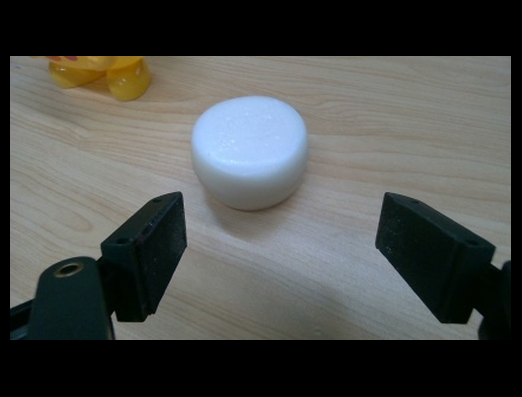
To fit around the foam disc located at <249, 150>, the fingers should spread 5.9 cm.
